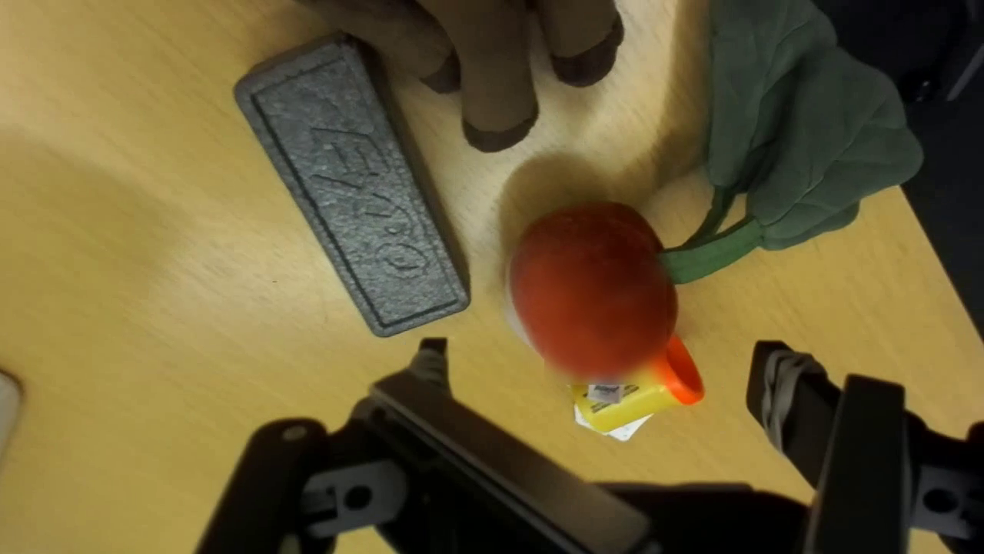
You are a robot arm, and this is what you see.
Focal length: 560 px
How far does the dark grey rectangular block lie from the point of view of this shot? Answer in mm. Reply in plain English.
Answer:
I'd say 211 mm.
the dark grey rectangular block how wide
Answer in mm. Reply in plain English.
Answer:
Approximately 52 mm.
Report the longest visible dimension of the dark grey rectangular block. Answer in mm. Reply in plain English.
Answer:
That's around 126 mm.
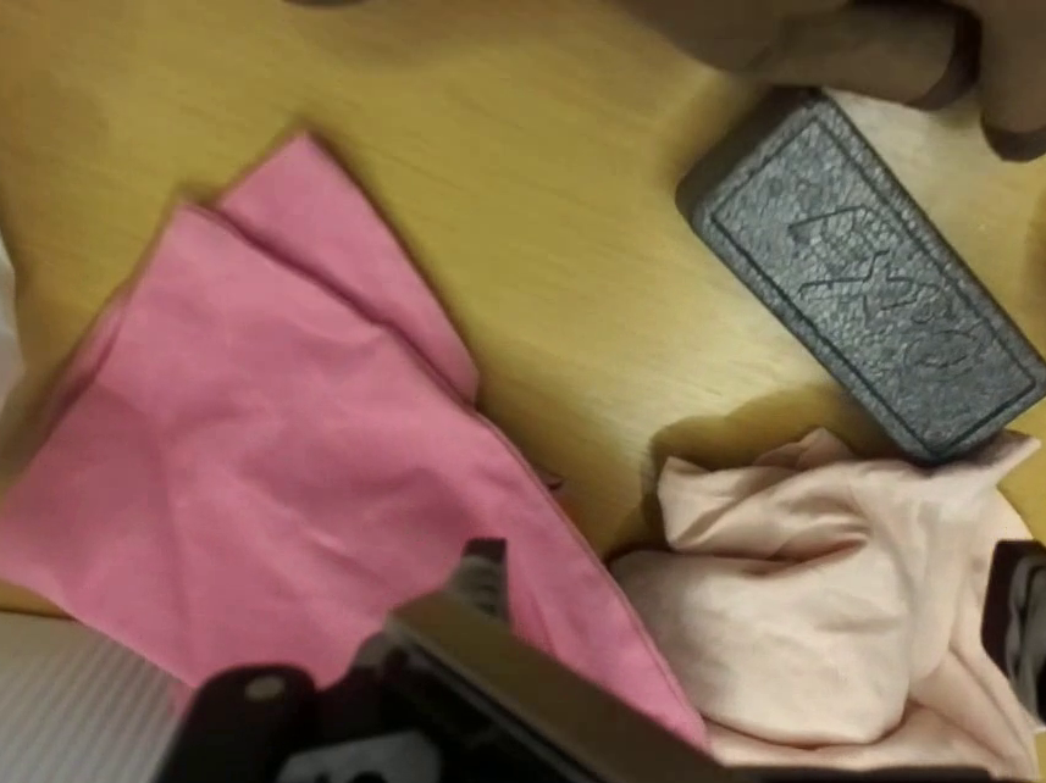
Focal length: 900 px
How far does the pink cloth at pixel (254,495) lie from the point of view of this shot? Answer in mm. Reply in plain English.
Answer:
I'd say 297 mm.
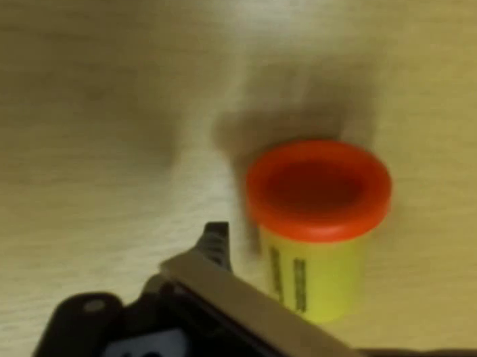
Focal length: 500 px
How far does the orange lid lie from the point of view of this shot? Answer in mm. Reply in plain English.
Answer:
I'd say 172 mm.
